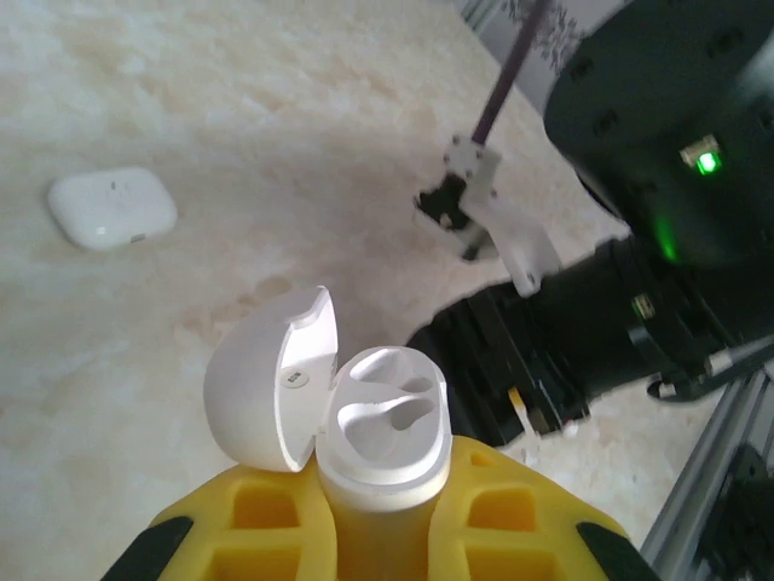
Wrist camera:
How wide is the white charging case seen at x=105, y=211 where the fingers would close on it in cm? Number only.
5.8
